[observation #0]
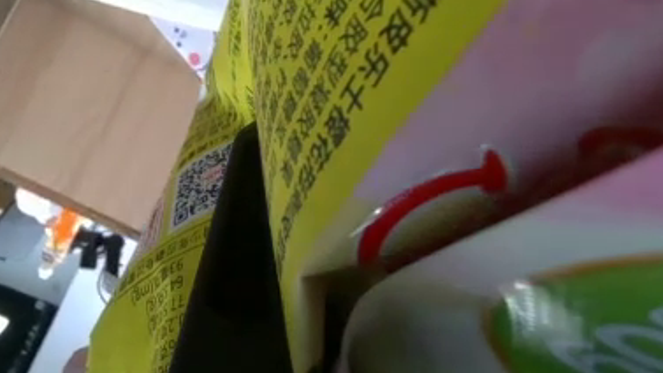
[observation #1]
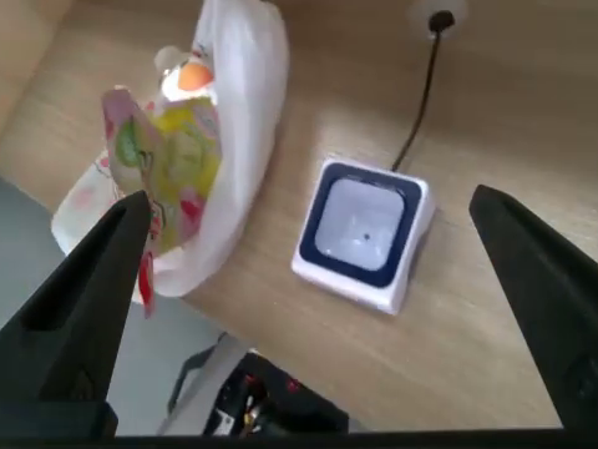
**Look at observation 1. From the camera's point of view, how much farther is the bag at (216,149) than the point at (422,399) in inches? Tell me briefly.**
That's about 2.3 inches.

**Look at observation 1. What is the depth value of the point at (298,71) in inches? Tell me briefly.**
It's roughly 18.0 inches from the lens.

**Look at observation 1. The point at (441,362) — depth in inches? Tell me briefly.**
13.3 inches.

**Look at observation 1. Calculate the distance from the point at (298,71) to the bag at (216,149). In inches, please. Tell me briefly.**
About 5.5 inches apart.

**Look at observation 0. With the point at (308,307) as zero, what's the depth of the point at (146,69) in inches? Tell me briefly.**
It's 28.5 inches deeper.

